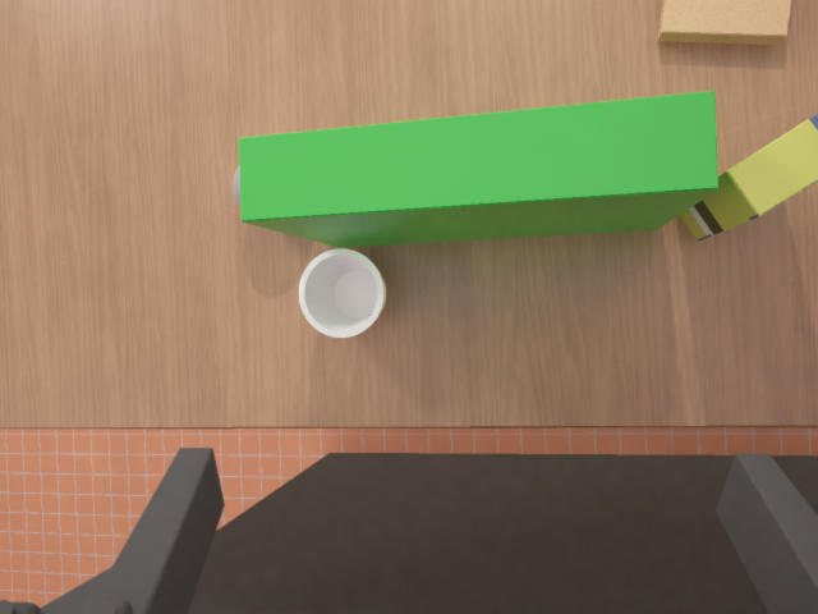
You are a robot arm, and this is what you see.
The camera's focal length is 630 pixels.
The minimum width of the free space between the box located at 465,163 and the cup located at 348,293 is 0.5 centimeters.
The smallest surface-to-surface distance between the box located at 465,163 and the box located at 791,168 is 1.2 centimeters.
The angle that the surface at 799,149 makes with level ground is 0°.
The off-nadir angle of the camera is 12°.
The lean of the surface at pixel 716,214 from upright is 0°.
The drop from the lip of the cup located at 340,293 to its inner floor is 4.1 centimeters.
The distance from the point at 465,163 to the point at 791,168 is 16.2 centimeters.
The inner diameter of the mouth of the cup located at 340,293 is 5.5 centimeters.
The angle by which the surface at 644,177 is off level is 0°.
